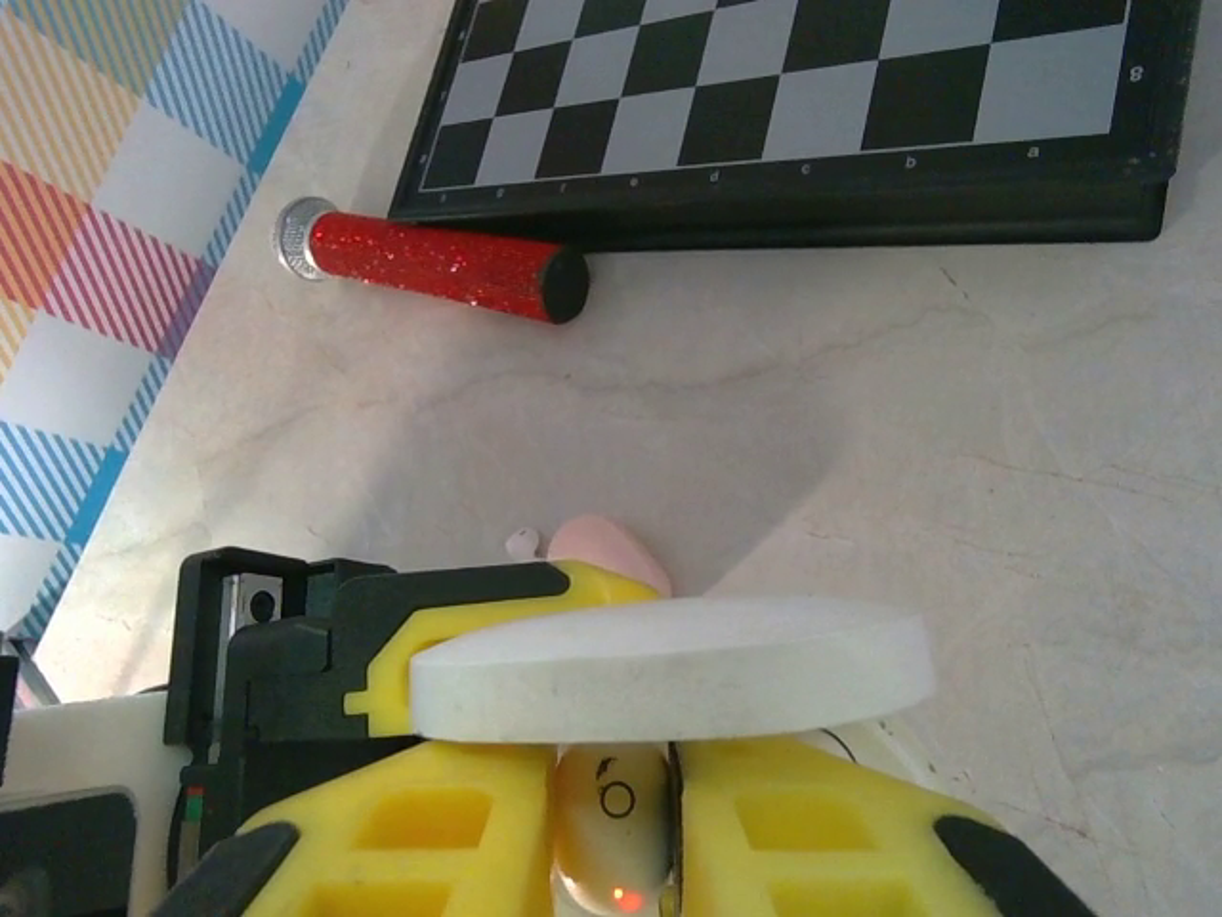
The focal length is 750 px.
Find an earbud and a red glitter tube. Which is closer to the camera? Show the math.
Earbud: at (608, 788), depth ~ 8.5 cm
Red glitter tube: at (524, 277), depth ~ 36.0 cm
Compare the depths: 8.5 < 36.0
Closer to the camera: earbud
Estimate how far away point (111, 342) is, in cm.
59.6
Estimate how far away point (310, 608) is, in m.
0.151
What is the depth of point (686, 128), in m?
0.330
